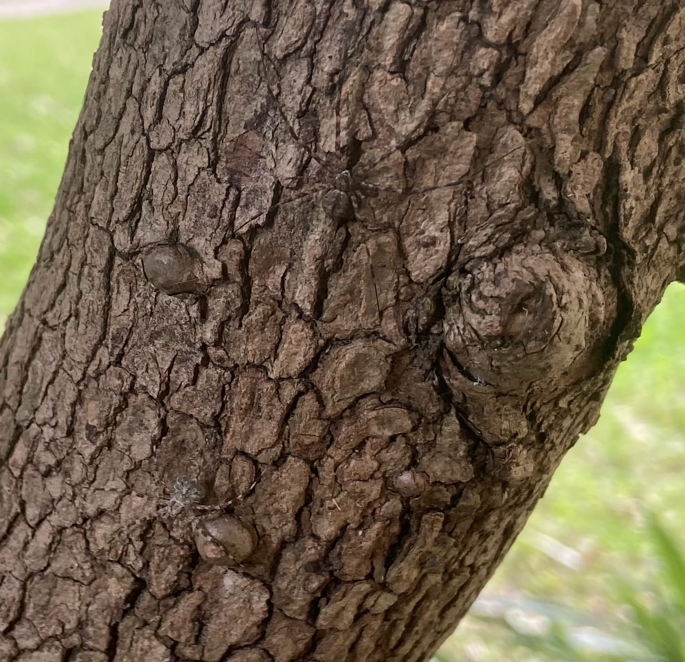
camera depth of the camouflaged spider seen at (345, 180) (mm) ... 199
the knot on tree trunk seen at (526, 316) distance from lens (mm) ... 190
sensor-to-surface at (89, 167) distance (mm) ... 224
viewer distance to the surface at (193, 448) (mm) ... 222
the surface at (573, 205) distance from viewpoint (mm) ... 199
